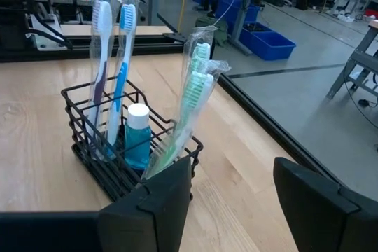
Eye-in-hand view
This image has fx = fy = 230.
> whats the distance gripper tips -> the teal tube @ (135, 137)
About 17.2 centimetres
